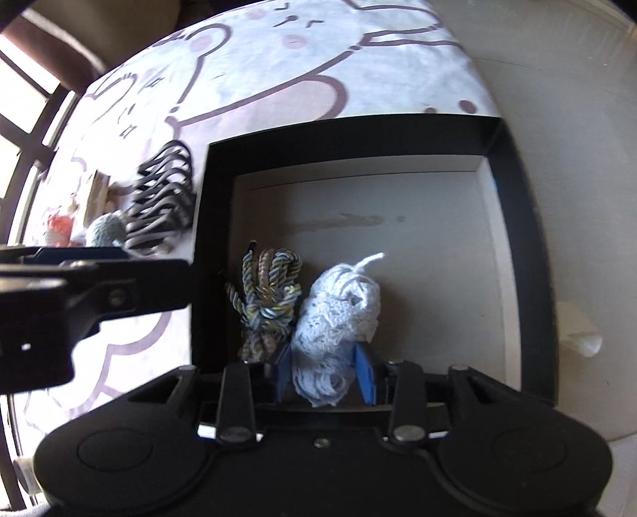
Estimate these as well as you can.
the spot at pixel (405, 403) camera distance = 68mm
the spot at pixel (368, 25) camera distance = 280mm
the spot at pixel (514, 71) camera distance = 431mm
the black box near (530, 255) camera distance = 145mm
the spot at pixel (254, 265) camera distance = 184mm
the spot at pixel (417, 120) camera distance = 160mm
